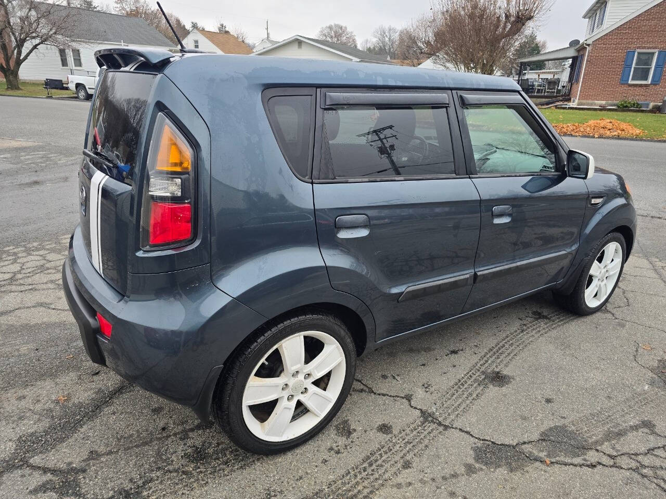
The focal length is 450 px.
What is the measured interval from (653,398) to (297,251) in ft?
7.81

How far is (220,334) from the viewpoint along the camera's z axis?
187 centimetres

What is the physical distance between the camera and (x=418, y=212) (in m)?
2.40

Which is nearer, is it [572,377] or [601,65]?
[572,377]

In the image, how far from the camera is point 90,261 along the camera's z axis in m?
2.30

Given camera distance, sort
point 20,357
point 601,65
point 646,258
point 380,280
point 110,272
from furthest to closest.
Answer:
point 601,65 → point 646,258 → point 20,357 → point 380,280 → point 110,272

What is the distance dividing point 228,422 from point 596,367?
2441 mm

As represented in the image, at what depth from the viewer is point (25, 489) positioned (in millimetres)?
2002

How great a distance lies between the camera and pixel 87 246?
7.73ft

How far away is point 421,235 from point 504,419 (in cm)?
114

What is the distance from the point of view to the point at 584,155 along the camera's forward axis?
122 inches

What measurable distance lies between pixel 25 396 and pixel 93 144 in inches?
58.5

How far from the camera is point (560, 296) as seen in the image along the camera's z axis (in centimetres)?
373

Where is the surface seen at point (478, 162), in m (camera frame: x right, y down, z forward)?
(0.87, -0.52, 2.73)

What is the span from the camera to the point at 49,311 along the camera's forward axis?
11.5ft

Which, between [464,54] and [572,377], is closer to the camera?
[572,377]

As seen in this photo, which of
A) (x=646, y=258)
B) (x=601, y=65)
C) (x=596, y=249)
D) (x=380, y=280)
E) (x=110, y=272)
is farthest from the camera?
(x=601, y=65)

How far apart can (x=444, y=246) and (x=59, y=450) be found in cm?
223

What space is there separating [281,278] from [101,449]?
128 cm

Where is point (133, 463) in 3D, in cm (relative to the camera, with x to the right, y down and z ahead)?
(-95, 102, 216)

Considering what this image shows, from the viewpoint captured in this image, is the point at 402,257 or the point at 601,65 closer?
the point at 402,257

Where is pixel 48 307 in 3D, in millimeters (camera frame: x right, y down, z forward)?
(-2225, 458, 3557)

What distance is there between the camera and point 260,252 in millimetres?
1938
